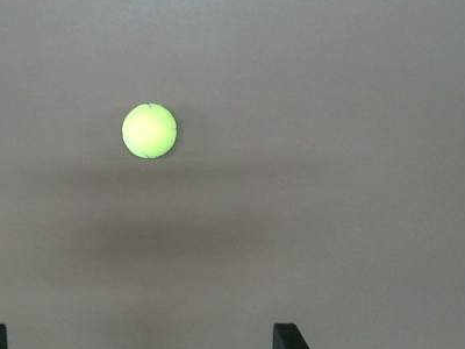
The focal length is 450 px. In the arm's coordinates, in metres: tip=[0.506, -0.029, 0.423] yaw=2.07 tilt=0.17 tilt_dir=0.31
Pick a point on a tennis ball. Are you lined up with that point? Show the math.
Tennis ball: at (149, 126)
Where the gripper would land: (171, 130)
Offset right in the picture ≈ -0.024 m
Offset up in the picture ≈ 0.008 m
Picture right, in the arm's axes = (cos(yaw), sin(yaw)) = (cos(2.07), sin(2.07)) = (-0.479, 0.878)
Picture up, in the arm's axes = (-sin(yaw), cos(yaw)) = (-0.878, -0.479)
Move = offset right × picture right + offset up × picture up = -0.024 × (-0.479, 0.878) + 0.008 × (-0.878, -0.479) = (0.004, -0.025) m
New position = tip + move = (0.506, -0.029) + (0.004, -0.025) = (0.510, -0.054) m
Length of the move = √(0.004² + (-0.025)²) = 0.025 m
Lined up (within 0.02 m)? 0.025 ≥ 0.02, so no
